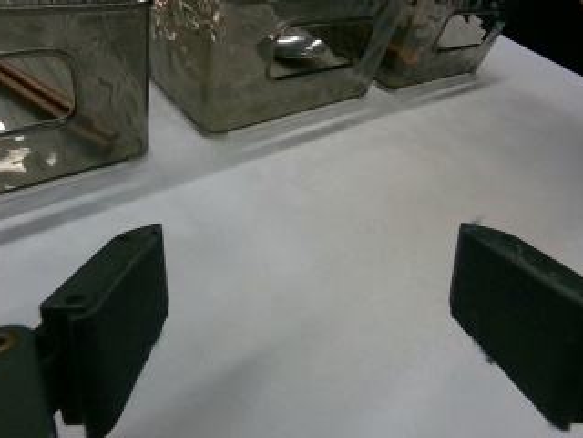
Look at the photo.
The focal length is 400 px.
Could you estimate how far point (438, 214) is from the camera, in meters? Just the number.
=> 0.230
How far back from the lens is point (425, 289), in meters? Just the number.
=> 0.187
Is it point (168, 101) or point (381, 327) that's closer to the camera?
=> point (381, 327)
Point (288, 276): less than 0.09m from camera?
=> Nope.
Is point (463, 256) set back farther from the camera than point (419, 83)?
=> Nope.
